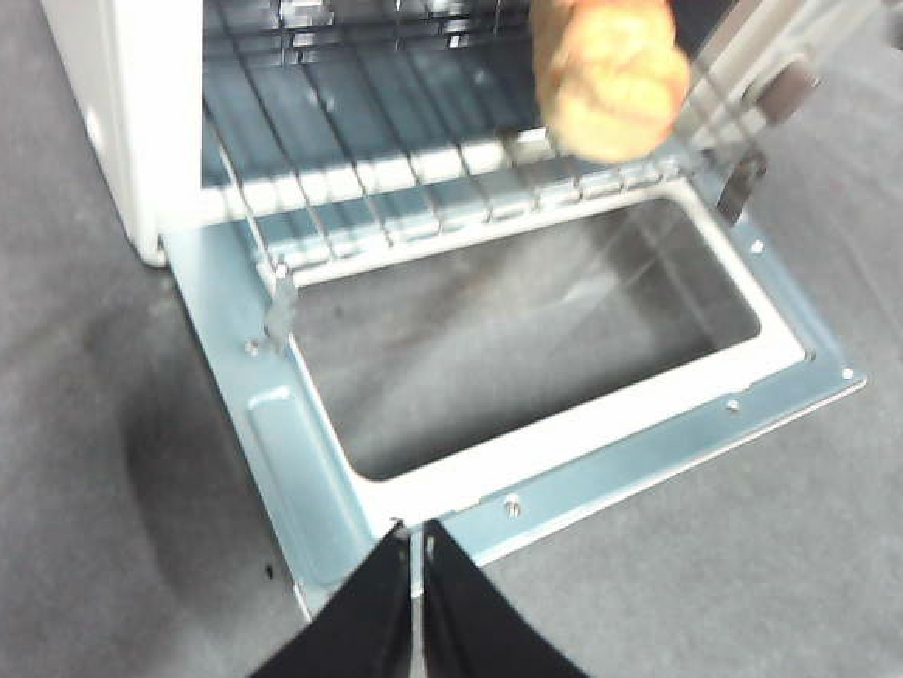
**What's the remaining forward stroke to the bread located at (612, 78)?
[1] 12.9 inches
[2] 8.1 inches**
2

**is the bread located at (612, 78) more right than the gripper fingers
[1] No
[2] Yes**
2

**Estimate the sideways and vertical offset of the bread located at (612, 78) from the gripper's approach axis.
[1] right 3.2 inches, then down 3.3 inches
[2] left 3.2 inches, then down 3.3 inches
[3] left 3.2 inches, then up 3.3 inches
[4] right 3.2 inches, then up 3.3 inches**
4

